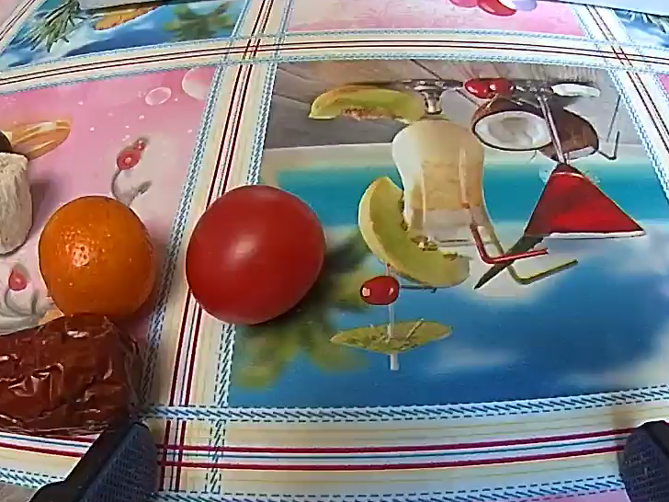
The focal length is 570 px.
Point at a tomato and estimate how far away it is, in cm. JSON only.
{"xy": [257, 250], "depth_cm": 11.5}
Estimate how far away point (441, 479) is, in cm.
10.9
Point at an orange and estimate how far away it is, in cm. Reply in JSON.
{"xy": [99, 262], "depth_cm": 11.2}
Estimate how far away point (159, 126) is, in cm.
17.3
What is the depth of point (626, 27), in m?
0.22
